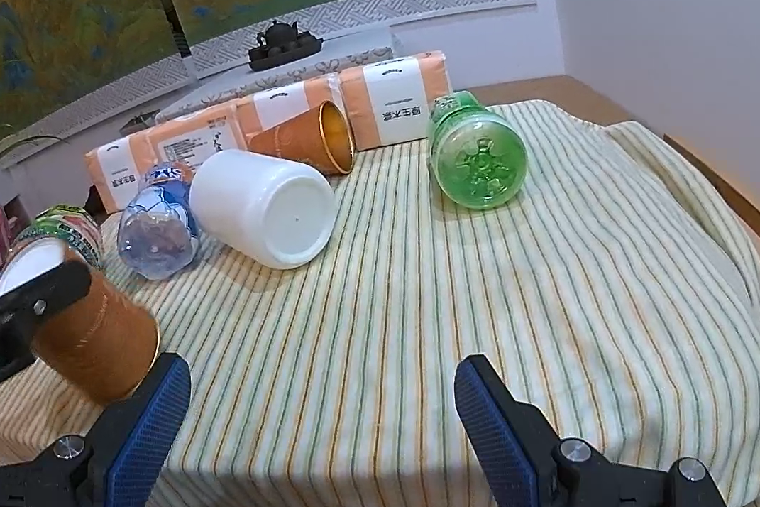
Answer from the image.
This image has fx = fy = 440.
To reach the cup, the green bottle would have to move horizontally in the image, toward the left.
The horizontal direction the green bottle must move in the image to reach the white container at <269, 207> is left.
